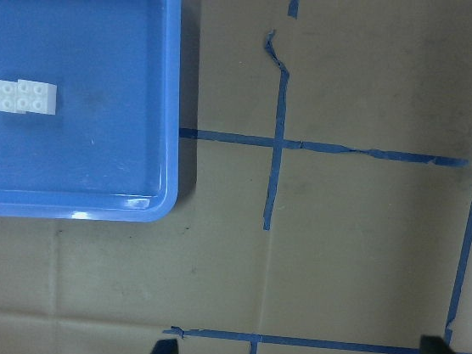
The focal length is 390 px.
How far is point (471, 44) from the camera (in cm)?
42.9
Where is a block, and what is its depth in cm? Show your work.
Position in the image: (36, 97)
Edge pixels: (34, 112), (38, 82)
Size in pixels = sqrt((38 - 34)**2 + (112 - 82)**2) = 30 px
Physical size ~ 3.2 cm
Distance from the camera = focal length * physical size / size in pixels = 390 * 3.2 / 30 = 41.6 cm
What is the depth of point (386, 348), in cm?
49.1
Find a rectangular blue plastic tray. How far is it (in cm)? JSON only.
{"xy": [98, 160], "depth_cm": 44.5}
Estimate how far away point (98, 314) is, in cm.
47.9
